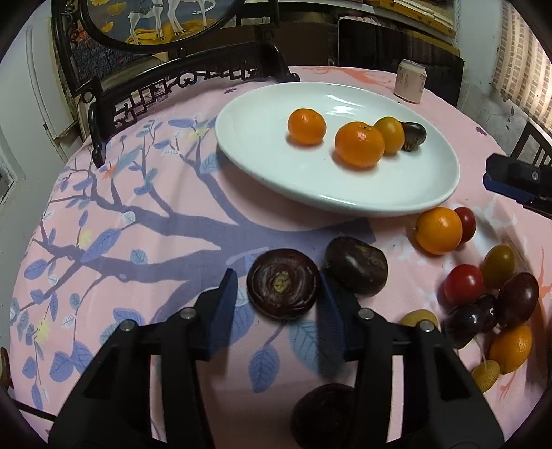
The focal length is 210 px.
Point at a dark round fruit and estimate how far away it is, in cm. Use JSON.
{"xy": [282, 278], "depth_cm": 11.0}
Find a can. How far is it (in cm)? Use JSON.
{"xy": [409, 85], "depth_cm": 30.7}
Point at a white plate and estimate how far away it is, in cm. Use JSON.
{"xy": [407, 183], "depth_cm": 16.9}
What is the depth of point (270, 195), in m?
0.170
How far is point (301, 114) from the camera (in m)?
0.184
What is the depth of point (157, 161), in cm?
21.3
